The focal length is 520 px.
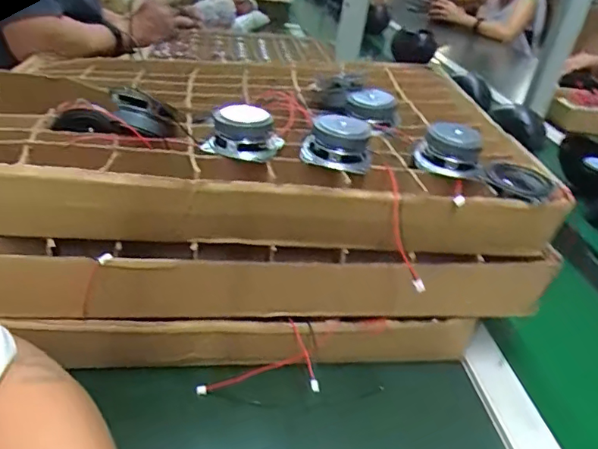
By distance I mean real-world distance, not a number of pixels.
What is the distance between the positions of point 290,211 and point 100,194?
4.95 inches

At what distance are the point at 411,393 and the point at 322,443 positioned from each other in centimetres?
8.3

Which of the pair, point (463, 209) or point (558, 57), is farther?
point (558, 57)

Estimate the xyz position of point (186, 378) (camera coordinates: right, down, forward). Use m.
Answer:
(-0.088, 0.121, 0.408)

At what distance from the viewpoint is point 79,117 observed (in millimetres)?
365

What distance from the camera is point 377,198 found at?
360 mm

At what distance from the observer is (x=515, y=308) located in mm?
434

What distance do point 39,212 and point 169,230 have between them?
3.27 inches

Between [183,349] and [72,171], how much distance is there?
16.4 cm

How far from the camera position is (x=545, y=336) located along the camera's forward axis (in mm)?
425

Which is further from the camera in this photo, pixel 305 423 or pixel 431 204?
pixel 305 423

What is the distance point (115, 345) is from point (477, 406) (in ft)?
0.94

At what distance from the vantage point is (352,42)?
1.01 m

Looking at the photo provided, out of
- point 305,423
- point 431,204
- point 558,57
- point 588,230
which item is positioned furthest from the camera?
point 558,57

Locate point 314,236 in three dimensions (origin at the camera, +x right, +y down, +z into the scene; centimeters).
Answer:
(1.1, 0.9, 38.2)

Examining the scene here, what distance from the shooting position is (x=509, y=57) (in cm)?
202.6

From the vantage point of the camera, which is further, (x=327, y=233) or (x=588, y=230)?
(x=588, y=230)

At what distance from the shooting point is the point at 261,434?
16.37 inches

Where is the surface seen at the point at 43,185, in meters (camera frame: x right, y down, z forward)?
(-0.157, -0.024, 0.314)

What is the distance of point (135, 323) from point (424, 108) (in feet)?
1.13

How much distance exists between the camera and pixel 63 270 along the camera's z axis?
13.65 inches

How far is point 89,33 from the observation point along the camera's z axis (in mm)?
732

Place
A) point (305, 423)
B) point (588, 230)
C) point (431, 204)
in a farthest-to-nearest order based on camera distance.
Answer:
point (588, 230) → point (305, 423) → point (431, 204)
